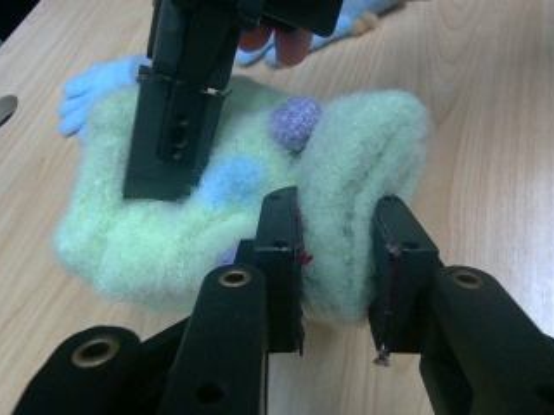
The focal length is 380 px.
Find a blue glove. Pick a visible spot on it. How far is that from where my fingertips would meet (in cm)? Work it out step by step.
Where the fingertips would meet: pixel (326, 232), depth ~ 11.4 cm
Blue glove: pixel (109, 75), depth ~ 30.2 cm
Forward = object depth - fingertip depth = 30.2 - 11.4 = 18.8 cm
Right of the fingertips ~ -15.8 cm
Down from the fingertips ~ -11.5 cm
Straight-line distance = sqrt(forward**2 + right**2 + down**2) = sqrt(18.8**2 + (-15.8)**2 + (-11.5)**2) = 27.1 cm
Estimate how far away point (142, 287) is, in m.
0.097
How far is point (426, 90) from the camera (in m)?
0.216
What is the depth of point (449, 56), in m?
0.224
